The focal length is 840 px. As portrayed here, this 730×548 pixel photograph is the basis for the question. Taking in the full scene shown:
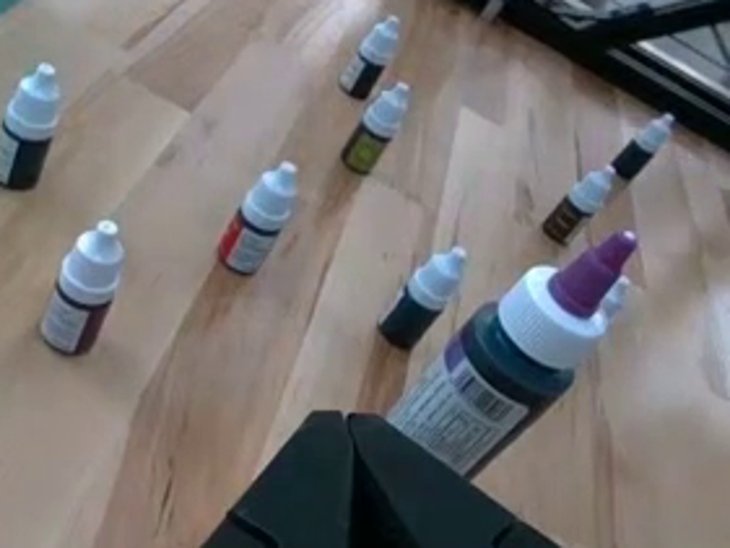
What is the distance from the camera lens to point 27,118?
284 mm

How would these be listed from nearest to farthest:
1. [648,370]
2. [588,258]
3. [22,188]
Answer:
[588,258], [22,188], [648,370]

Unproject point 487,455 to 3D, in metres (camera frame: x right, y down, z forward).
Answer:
(0.037, 0.056, 0.261)

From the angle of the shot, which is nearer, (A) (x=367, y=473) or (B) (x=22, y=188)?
(A) (x=367, y=473)

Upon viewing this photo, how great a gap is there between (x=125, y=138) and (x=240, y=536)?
1.025 feet

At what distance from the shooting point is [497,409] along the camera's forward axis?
24.4 centimetres

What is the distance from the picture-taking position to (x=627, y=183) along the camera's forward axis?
23.31 inches

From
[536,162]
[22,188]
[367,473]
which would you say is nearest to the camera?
[367,473]

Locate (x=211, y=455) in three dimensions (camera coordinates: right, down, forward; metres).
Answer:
(-0.049, 0.057, 0.260)

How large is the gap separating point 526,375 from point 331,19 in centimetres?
37.4

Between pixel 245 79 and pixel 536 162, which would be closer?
pixel 245 79

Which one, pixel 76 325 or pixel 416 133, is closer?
pixel 76 325

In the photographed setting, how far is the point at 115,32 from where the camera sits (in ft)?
1.359

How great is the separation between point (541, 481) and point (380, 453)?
0.254m

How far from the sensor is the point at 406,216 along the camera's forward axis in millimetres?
421

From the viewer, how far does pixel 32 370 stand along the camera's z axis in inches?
9.83

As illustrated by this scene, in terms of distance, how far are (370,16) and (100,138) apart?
29.1cm

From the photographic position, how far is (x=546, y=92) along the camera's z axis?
64.6 cm

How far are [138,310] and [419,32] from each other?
0.390 m

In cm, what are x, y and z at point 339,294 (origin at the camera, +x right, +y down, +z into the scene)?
(-1.2, 0.9, 35.0)

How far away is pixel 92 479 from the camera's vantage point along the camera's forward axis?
0.763ft

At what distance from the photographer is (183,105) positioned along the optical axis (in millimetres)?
395

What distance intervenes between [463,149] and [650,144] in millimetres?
142
